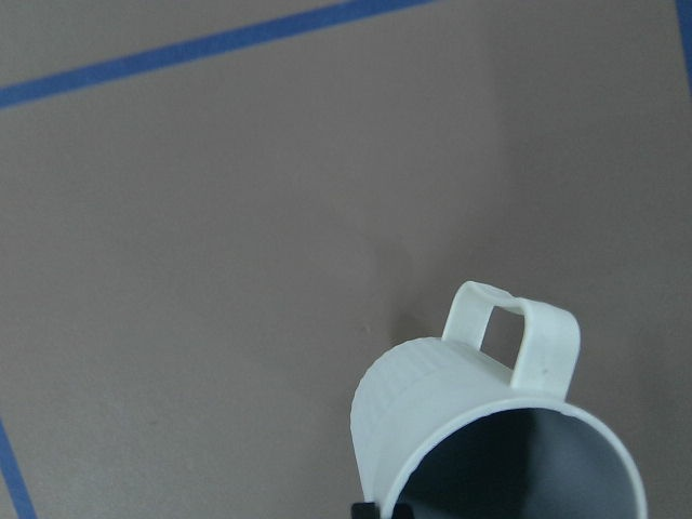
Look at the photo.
Estimate how far from the lens the surface at [404, 94] is.
Options: 25.2 cm | 9.7 cm | 15.6 cm
25.2 cm
What's the distance from my viewpoint to the surface at [613, 381]?
Options: 48.9 cm | 27.4 cm | 15.3 cm
27.4 cm
Estimate depth: the surface at [646, 140].
Options: 15.9 cm | 25.7 cm | 6.0 cm | 9.8 cm
25.7 cm
Compute the depth of the surface at [198, 311] in camera coordinates.
Options: 90.9 cm | 26.4 cm | 168.6 cm | 49.0 cm
26.4 cm
I'm trying to tell which is farther from the camera, the surface at [555, 416] or the surface at [356, 36].
Options: the surface at [356, 36] | the surface at [555, 416]
the surface at [356, 36]
So how far away from us is the surface at [258, 184] in this picture?
Options: 56.1 cm | 11.7 cm | 25.6 cm | 5.3 cm
25.6 cm
What's the as-the-crow-flies distance from the surface at [646, 140] to the surface at [356, 36]?
Options: 15.7 cm | 7.3 cm | 3.4 cm
15.7 cm
